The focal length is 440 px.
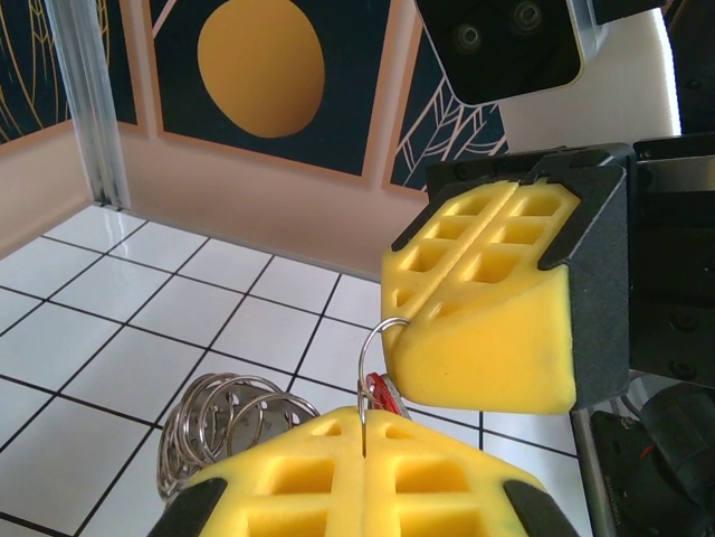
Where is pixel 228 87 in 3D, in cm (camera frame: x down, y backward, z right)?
(-25.1, -60.4, -17.4)

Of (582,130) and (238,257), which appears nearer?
(582,130)

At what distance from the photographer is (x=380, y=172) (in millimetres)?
623

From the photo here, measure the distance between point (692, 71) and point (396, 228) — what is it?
20.05 inches

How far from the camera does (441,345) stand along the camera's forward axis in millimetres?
91

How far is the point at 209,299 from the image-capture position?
544 millimetres

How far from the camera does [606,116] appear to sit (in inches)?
5.28

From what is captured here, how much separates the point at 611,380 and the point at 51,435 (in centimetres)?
43.8

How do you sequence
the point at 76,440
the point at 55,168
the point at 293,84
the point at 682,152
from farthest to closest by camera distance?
the point at 55,168, the point at 293,84, the point at 76,440, the point at 682,152

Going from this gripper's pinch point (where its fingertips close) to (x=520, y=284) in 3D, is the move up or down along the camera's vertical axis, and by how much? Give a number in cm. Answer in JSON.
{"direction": "up", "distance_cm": 3.1}

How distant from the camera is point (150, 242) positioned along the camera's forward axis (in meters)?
0.62

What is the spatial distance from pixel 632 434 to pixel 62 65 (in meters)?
0.83

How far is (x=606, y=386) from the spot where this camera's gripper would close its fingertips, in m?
0.06

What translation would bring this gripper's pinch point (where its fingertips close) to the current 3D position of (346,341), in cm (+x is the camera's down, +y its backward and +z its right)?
(4.9, -42.8, -1.1)

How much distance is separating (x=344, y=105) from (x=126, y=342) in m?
0.39

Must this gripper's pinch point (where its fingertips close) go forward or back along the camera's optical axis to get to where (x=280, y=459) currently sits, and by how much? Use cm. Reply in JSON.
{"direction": "back", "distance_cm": 2.3}

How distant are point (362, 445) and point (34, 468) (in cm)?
40.6

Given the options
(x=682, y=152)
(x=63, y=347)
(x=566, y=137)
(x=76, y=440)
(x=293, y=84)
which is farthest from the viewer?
(x=293, y=84)

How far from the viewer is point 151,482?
0.36 m

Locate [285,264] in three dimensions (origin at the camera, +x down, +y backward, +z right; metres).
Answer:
(-0.009, -0.622, -0.098)

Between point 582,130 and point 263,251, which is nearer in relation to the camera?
point 582,130

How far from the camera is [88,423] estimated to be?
392mm

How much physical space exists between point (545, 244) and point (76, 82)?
72.4 centimetres

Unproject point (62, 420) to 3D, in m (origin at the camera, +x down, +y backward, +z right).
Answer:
(0.133, -0.390, -0.262)

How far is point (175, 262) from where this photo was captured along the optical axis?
0.59 m

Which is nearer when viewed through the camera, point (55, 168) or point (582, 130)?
point (582, 130)

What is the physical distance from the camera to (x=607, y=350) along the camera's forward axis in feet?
0.34
